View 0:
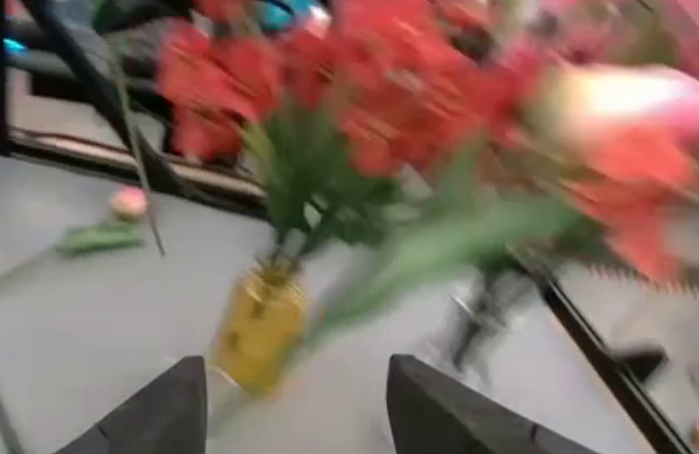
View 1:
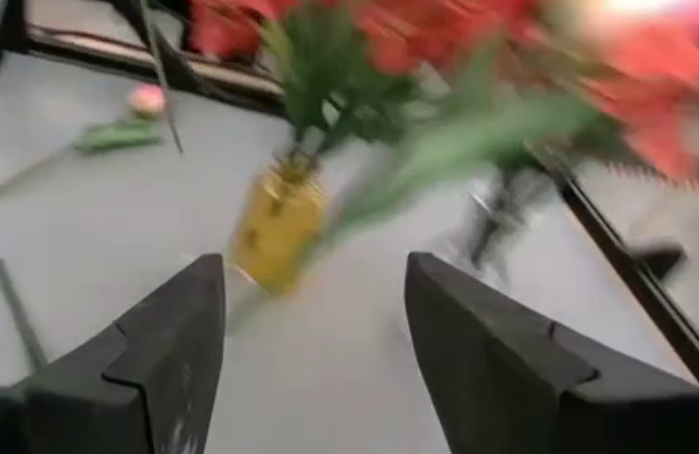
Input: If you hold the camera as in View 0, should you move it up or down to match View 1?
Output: down
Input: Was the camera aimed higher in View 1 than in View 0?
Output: no
